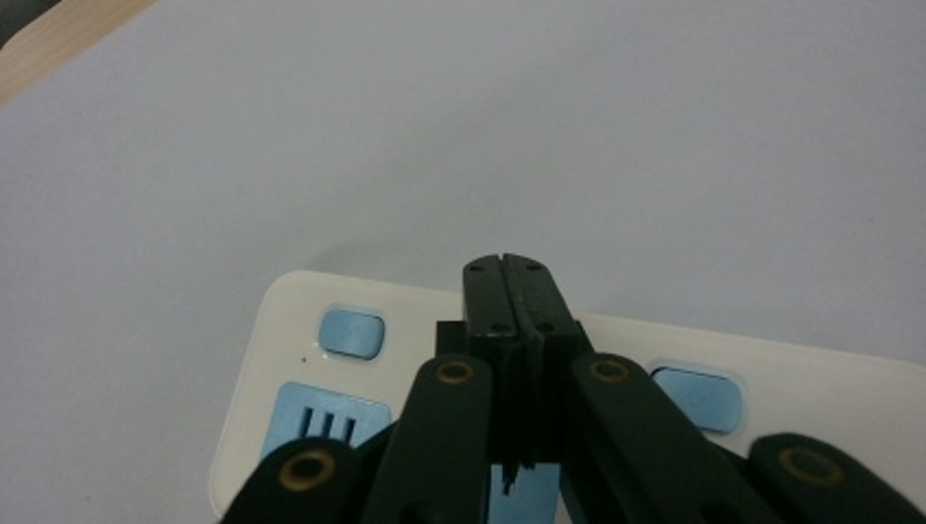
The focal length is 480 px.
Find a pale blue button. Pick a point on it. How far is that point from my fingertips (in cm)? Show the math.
Where the fingertips would meet: at (503, 293), depth ≈ 11.4 cm
Pale blue button: at (352, 332), depth ≈ 12.7 cm
Ahead = object depth − fingertip depth = 12.7 − 11.4 = 1.3 cm
Right of the fingertips ≈ -3.9 cm
Down from the fingertips ≈ 1.1 cm
Total distance = √(ahead² + right² + down²) = √(1.3² + (-3.9)² + 1.1²) = 4.3 cm
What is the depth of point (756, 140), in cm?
14.7
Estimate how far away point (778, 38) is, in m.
0.156
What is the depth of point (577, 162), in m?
0.160
